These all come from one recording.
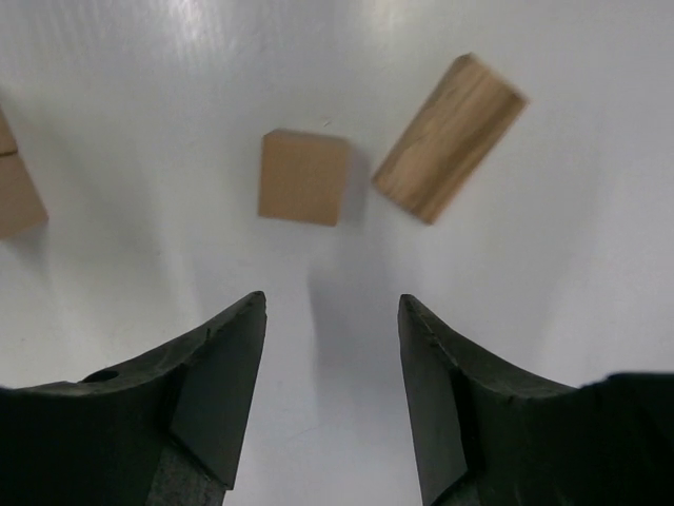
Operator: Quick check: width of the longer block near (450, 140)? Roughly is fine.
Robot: 3 cm
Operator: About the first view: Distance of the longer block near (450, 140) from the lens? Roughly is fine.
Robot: 16 cm
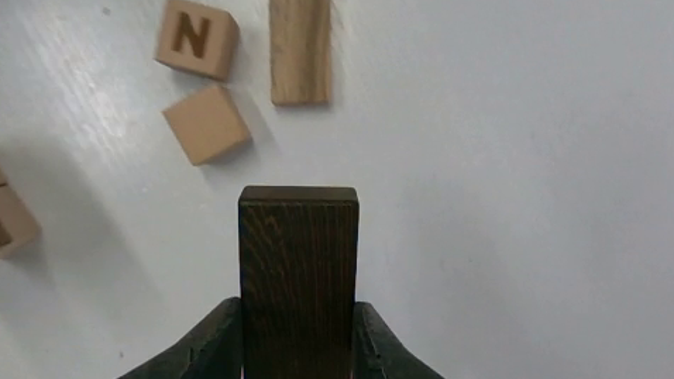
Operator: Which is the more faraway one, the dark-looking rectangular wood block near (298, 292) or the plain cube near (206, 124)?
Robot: the plain cube
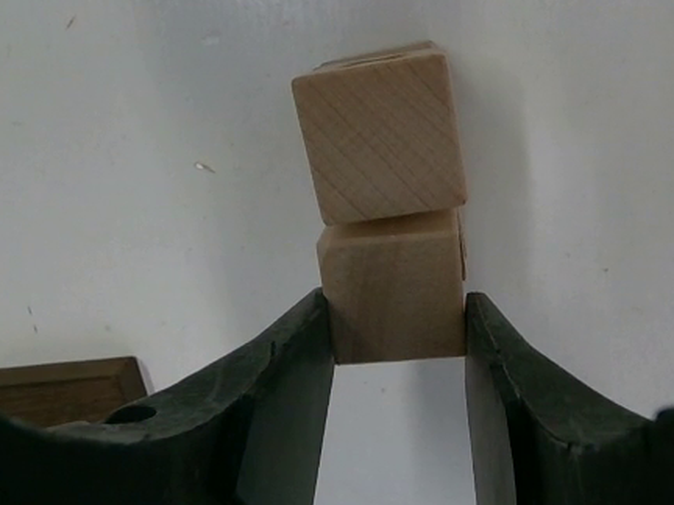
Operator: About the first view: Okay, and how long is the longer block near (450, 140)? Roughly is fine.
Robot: 6 cm
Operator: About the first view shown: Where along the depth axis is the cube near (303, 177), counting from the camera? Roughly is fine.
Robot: 15 cm
